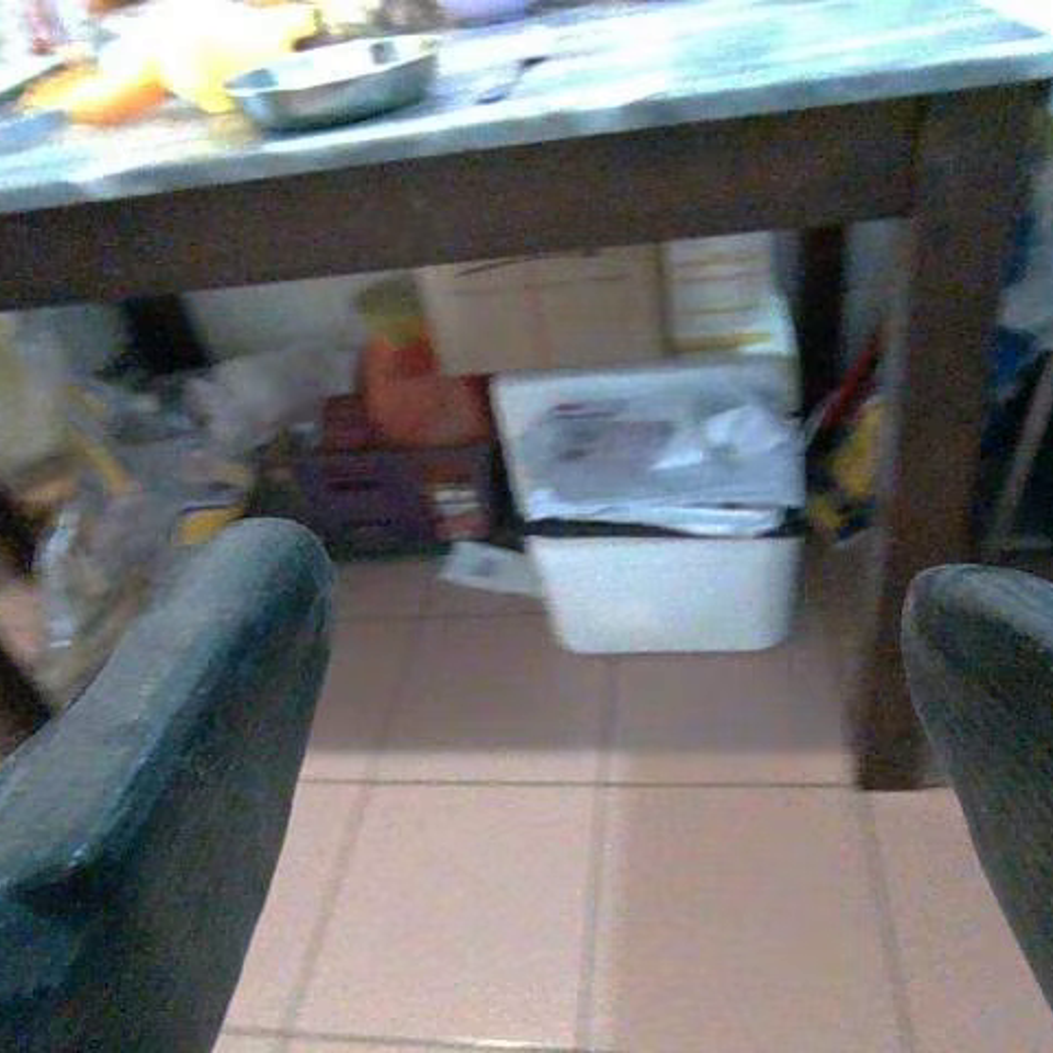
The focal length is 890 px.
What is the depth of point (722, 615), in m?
1.05
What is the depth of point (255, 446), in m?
1.27
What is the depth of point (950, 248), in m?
0.57
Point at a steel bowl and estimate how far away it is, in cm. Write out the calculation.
Location: (330, 82)
Edges: (237, 105), (434, 65)
Apparent size = √((434 - 237)² + (105 - 65)²) = 201 px
True size ≈ 12.9 cm
Distance from the camera = focal length × true size / apparent size = 890 × 12.9 / 201 = 57.1 cm
